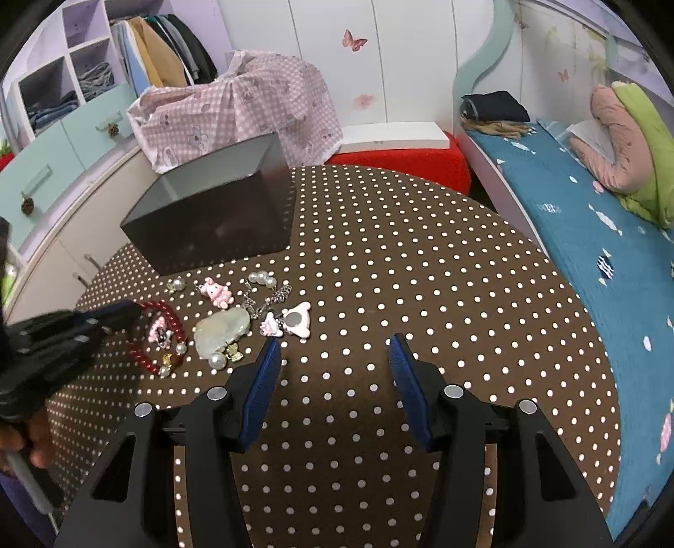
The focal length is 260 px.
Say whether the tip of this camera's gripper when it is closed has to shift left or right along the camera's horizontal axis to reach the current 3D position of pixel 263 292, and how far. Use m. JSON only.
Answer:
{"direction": "left", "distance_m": 0.049}

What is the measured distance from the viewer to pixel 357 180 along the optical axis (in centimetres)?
24.7

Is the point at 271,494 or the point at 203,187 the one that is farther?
the point at 203,187

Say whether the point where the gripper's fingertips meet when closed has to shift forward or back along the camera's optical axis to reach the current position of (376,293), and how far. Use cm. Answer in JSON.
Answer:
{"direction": "forward", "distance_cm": 3.0}

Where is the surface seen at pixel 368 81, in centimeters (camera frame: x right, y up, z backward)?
(18.8, 103.5, -105.1)

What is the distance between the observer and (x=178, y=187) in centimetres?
17.4

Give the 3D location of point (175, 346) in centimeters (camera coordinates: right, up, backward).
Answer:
(-11.5, -4.8, -16.1)

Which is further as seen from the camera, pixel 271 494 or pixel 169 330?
pixel 169 330

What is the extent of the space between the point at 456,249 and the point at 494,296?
0.149 ft

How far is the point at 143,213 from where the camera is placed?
6.61 inches

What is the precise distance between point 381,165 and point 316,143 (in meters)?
0.310

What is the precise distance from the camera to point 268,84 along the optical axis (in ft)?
2.142

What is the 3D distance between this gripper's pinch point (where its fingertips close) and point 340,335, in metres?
0.018

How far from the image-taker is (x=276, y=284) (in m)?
0.180

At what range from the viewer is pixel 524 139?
0.852 meters

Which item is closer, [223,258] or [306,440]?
[306,440]

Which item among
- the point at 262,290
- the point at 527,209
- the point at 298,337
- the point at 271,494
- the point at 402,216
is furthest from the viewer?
the point at 527,209

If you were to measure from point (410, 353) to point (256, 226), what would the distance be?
0.452 feet

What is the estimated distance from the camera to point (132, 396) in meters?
0.138

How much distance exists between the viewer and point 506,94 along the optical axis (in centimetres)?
81.3

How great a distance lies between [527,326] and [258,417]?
0.149 metres

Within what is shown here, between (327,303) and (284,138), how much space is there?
81.0 centimetres

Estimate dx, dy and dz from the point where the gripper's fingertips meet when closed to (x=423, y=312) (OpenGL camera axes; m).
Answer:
(0.052, 0.018, -0.016)

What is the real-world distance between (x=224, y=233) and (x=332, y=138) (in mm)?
1082

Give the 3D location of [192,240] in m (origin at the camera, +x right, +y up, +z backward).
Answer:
(-0.112, 0.033, -0.186)

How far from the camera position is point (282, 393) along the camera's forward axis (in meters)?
0.129

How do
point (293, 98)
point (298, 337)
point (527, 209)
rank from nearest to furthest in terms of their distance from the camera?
point (298, 337) < point (527, 209) < point (293, 98)
